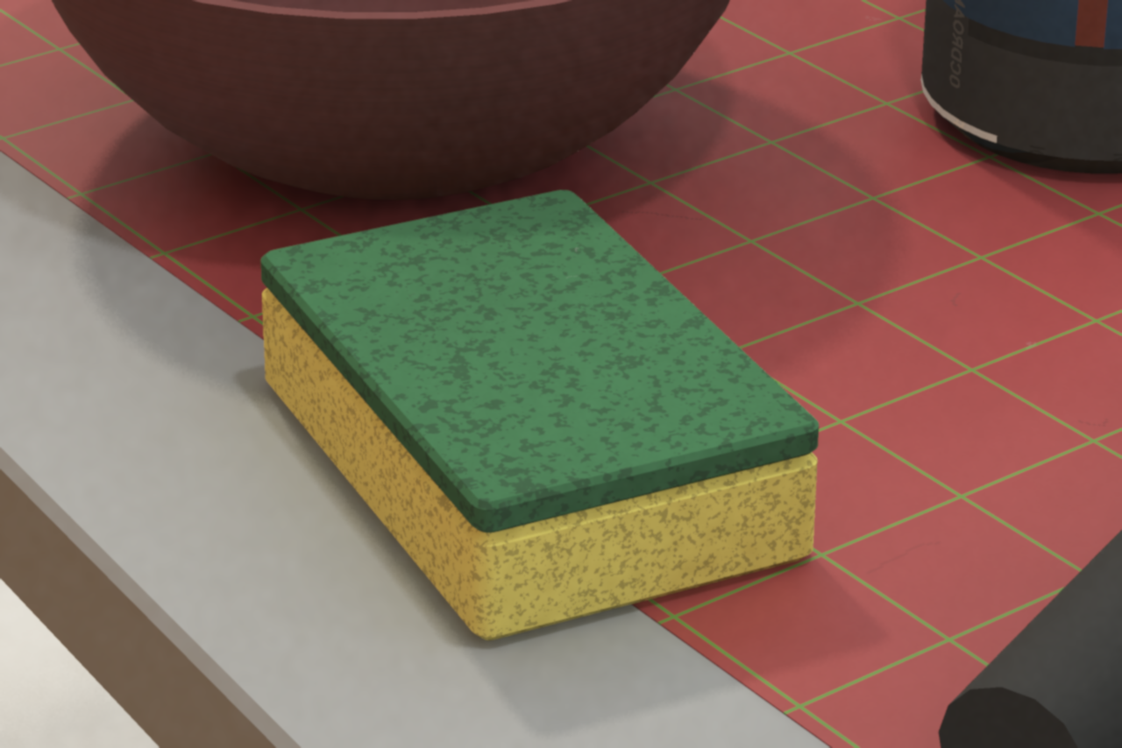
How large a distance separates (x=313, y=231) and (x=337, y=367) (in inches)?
3.92

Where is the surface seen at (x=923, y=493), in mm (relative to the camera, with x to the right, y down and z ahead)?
(64, 21, 632)

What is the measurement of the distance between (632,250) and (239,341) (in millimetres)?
80

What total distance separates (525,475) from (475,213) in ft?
0.31

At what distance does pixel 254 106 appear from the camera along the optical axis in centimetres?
68.4

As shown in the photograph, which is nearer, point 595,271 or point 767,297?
point 595,271

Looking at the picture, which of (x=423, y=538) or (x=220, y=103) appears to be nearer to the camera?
(x=423, y=538)

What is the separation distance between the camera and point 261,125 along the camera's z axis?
0.69 meters

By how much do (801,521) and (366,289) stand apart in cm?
9.1

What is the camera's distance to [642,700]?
0.58m

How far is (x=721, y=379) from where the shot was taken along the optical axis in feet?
2.00

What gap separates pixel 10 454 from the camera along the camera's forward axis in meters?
0.64

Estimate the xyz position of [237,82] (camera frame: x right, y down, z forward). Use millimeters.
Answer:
(-61, -55, 680)

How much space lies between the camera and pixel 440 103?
2.229 ft

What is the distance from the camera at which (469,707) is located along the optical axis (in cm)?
57.5

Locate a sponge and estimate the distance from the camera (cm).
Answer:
(537, 412), 60.1 cm

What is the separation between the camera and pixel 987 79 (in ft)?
2.42

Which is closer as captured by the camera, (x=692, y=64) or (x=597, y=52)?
(x=597, y=52)
